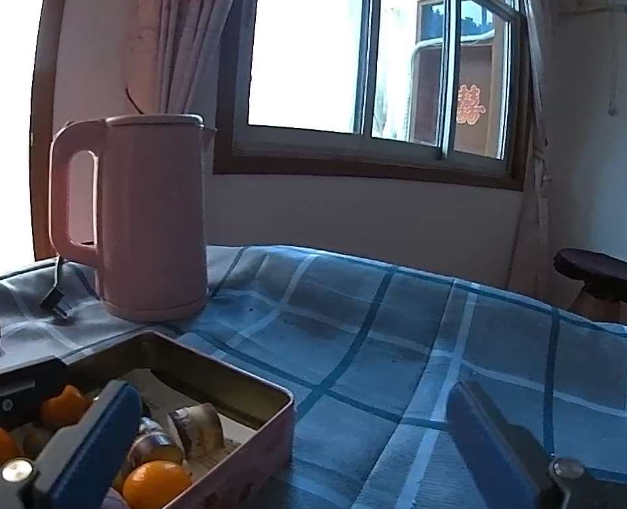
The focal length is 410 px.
Q: How do the surface at 3,6 and the surface at 401,163 compare, which is closer to the camera?
A: the surface at 3,6
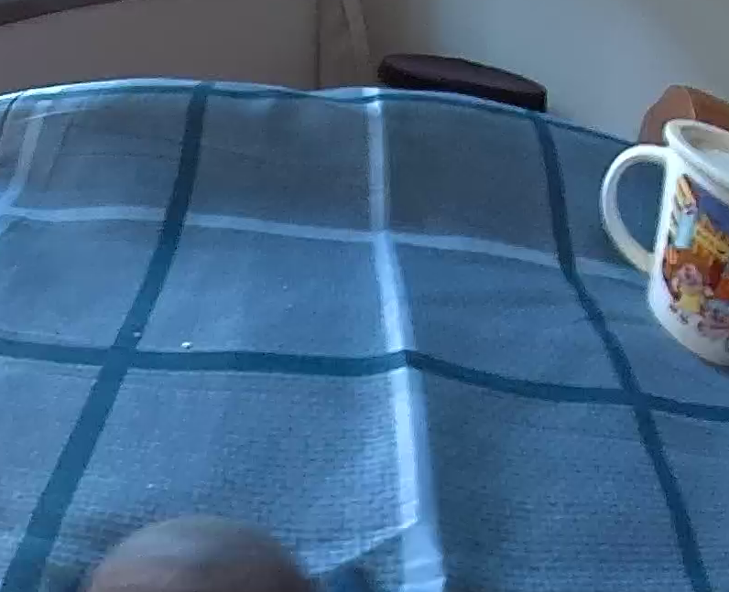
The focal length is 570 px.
Q: How do the surface at 424,502 and the surface at 160,588 compare, which is closer to the camera?
A: the surface at 160,588
